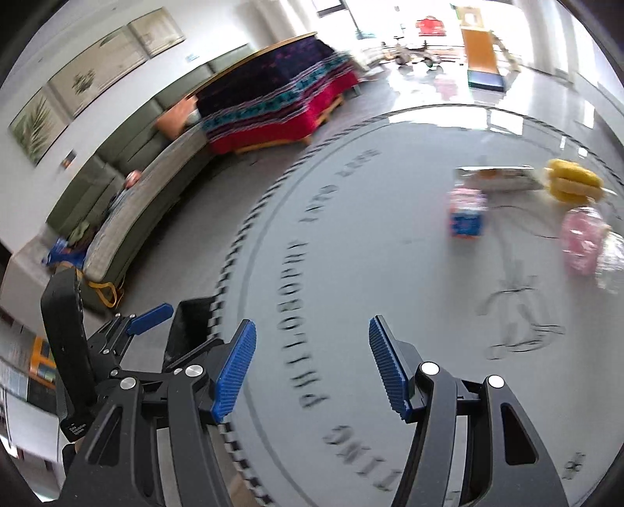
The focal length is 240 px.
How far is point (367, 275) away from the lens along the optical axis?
0.819 ft

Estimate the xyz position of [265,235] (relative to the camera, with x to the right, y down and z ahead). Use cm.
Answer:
(-7.0, -4.3, 34.9)

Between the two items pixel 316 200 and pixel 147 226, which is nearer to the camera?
pixel 316 200

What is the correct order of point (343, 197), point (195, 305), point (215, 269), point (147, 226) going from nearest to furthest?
point (343, 197) → point (195, 305) → point (215, 269) → point (147, 226)

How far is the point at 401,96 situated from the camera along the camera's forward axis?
1.38 m

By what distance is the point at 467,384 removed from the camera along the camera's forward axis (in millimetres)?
70

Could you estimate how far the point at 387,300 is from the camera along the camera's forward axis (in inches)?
8.90

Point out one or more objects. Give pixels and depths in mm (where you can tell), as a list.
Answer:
- clear bag (585, 238)
- flat wrapper (497, 176): 219 mm
- sofa (129, 203): 1159 mm
- black bag (191, 328): 675 mm
- round grey table (390, 273): 241 mm

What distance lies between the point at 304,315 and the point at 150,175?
5.193ft

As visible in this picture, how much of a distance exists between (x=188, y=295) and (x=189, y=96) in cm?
133.0

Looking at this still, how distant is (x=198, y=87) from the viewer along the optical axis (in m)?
1.10

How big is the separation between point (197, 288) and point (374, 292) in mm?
994

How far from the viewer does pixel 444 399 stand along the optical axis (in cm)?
5.8

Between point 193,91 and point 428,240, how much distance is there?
1716 millimetres

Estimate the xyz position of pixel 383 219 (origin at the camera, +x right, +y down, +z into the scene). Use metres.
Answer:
(0.086, -0.055, 0.283)

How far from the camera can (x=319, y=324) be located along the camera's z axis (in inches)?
9.45

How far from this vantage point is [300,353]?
0.23 m

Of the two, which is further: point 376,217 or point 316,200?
point 316,200
